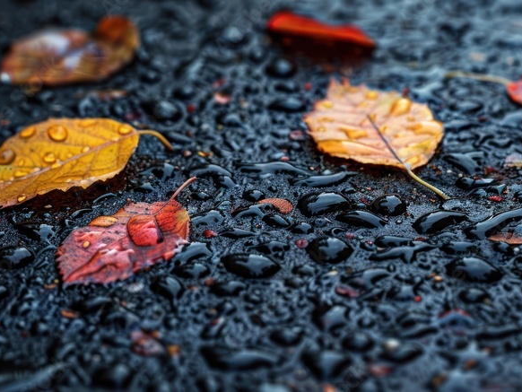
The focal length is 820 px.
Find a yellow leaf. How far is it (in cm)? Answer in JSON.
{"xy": [374, 128], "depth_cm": 28.5}
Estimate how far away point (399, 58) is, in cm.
34.3
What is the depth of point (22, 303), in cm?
23.5
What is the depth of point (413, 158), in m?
0.277
